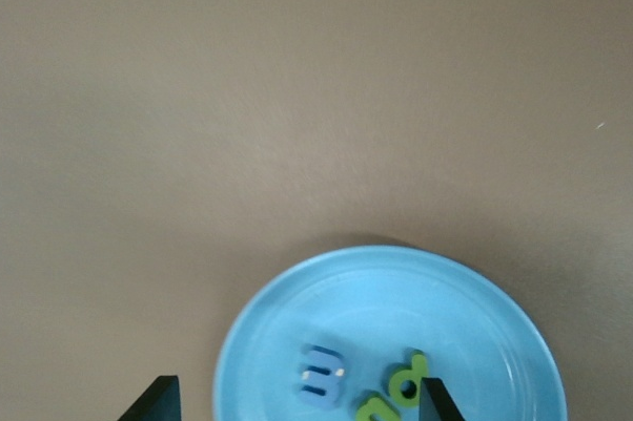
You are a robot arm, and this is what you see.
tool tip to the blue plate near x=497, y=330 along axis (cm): 6
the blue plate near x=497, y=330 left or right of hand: right
